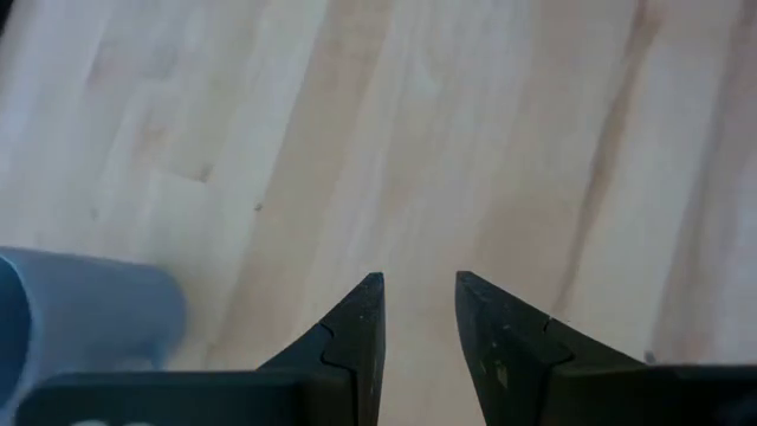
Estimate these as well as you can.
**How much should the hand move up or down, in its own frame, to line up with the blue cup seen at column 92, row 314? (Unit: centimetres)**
down 5.4 cm

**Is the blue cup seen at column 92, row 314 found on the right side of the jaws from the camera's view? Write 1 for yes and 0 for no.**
0

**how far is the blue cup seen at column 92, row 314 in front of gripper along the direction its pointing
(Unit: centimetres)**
6.3 cm

